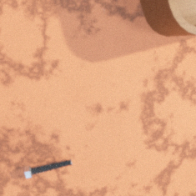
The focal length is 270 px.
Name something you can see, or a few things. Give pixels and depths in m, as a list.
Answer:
- bolt (45, 168): 0.194 m

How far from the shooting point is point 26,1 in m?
0.175

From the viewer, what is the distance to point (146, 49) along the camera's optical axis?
7.81 inches

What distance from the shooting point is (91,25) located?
187 millimetres

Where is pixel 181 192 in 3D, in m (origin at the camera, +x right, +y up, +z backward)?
(0.080, -0.086, -0.231)

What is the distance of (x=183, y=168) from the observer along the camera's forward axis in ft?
0.741

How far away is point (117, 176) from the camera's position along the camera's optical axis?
0.703ft

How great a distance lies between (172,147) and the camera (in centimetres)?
21.9

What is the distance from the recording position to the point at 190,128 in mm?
219

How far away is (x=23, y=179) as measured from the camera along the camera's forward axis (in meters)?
0.199

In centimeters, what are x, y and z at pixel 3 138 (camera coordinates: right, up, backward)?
(-7.0, -3.1, -19.0)
